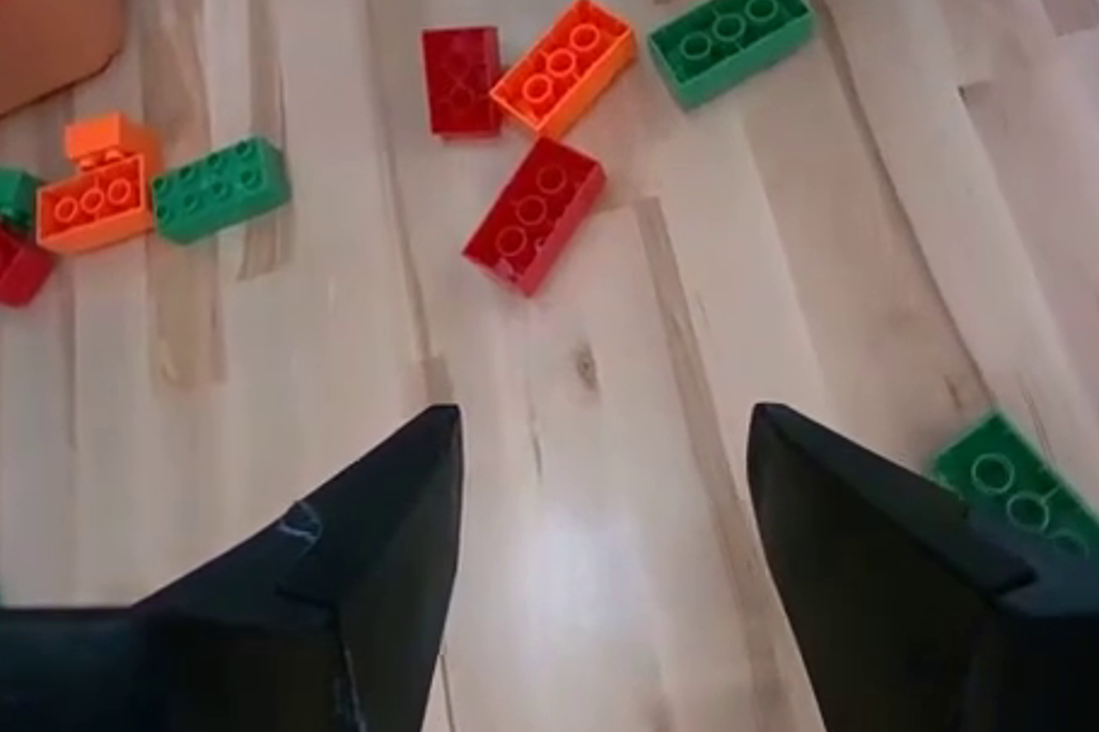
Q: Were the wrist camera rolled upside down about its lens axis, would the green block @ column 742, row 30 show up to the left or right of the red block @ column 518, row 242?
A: Left.
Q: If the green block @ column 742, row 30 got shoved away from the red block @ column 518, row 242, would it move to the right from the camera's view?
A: Yes.
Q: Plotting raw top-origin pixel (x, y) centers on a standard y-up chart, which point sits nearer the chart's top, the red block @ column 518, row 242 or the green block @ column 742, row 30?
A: The red block.
